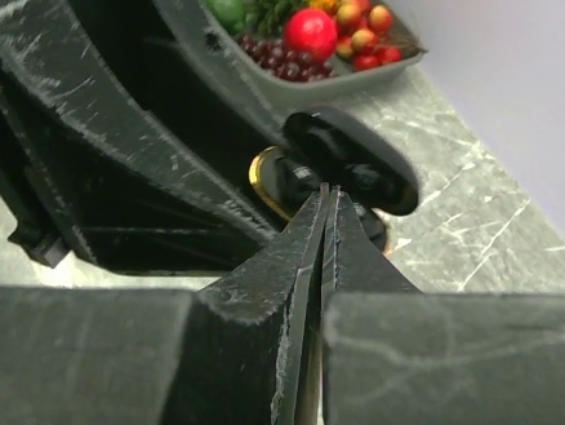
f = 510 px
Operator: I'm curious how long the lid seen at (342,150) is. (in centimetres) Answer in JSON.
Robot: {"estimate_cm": 5.2}
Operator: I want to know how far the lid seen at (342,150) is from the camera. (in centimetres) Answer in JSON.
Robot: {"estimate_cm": 16.9}
